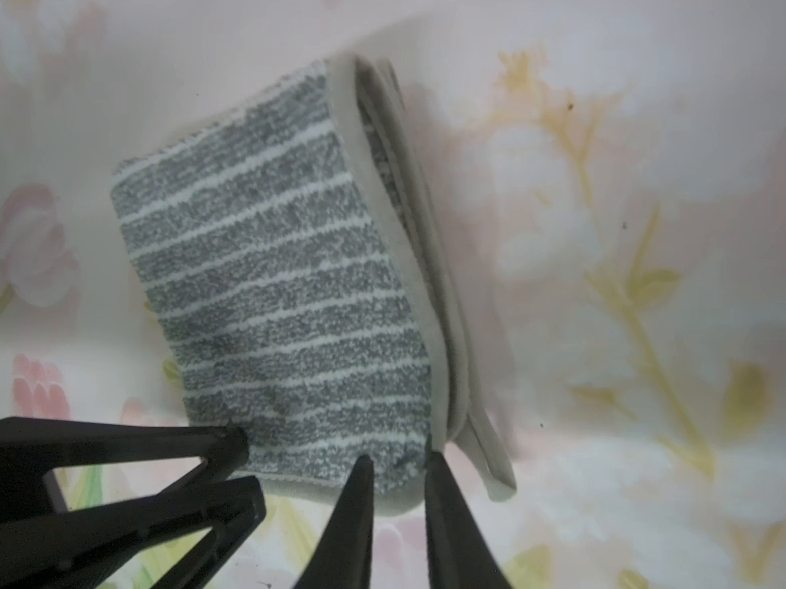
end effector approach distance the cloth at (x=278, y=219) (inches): 2.3
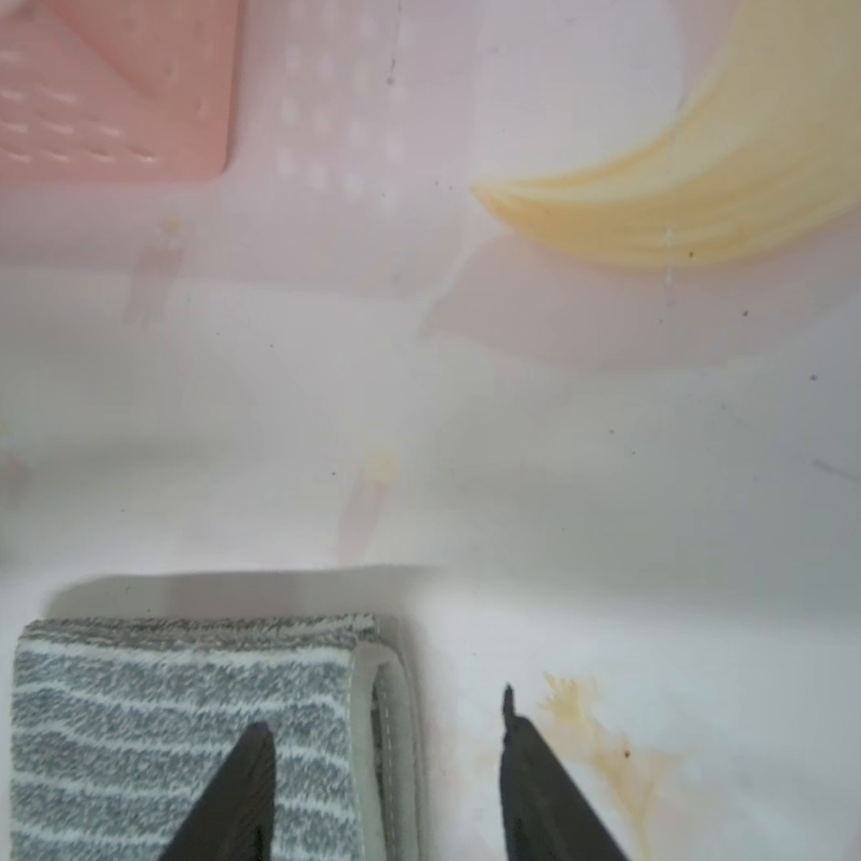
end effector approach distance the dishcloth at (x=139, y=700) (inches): 2.1
